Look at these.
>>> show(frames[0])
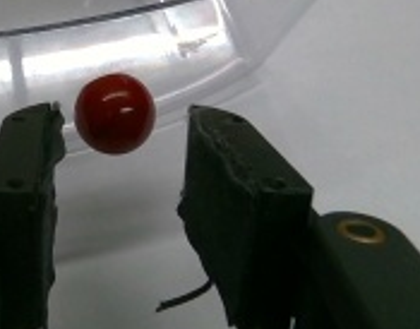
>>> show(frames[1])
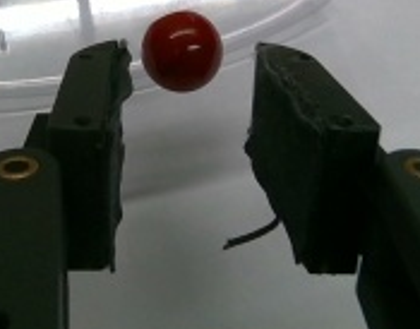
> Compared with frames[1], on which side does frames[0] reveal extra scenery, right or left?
right
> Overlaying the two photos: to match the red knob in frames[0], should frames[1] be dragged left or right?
left
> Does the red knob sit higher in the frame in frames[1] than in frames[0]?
yes
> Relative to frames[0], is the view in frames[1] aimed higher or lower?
lower
